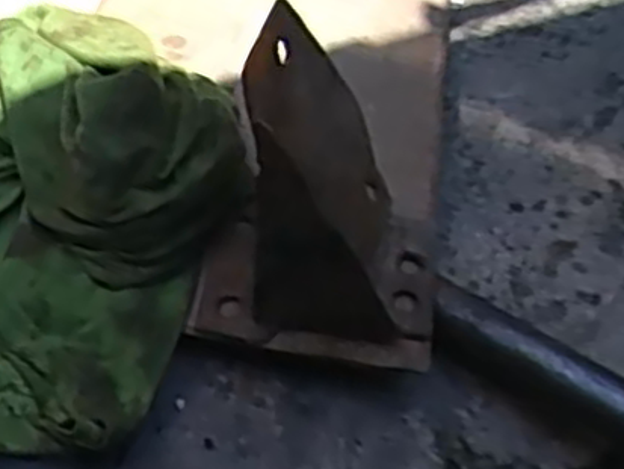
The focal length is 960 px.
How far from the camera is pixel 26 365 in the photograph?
1.732ft

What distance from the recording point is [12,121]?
59.8cm

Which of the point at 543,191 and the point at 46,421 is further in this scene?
the point at 543,191

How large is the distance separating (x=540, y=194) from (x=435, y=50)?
0.408ft

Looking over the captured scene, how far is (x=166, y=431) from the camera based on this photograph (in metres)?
0.54

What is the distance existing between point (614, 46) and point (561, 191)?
19.1 cm

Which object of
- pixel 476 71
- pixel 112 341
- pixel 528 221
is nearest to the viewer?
pixel 112 341

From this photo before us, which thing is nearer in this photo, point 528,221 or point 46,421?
point 46,421

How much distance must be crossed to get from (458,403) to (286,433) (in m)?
0.10

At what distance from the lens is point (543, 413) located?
1.946 feet

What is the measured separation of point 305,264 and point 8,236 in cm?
19.3

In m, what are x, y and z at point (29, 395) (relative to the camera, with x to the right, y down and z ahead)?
(-0.155, 0.090, 0.516)

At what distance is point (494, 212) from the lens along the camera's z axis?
0.70m

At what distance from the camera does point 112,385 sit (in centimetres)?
51.6

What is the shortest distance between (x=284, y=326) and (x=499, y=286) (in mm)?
172

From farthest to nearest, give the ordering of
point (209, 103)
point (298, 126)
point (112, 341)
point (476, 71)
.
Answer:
point (476, 71), point (209, 103), point (112, 341), point (298, 126)

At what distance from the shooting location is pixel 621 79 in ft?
2.69

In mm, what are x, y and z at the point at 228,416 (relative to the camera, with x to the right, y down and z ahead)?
(-48, 103, 551)

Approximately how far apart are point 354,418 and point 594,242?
231mm

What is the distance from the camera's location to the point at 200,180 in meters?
0.56

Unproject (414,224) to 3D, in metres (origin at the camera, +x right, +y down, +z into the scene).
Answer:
(0.060, -0.007, 0.614)

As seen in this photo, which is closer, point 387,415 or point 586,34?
point 387,415

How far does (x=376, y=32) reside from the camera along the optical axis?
2.436ft
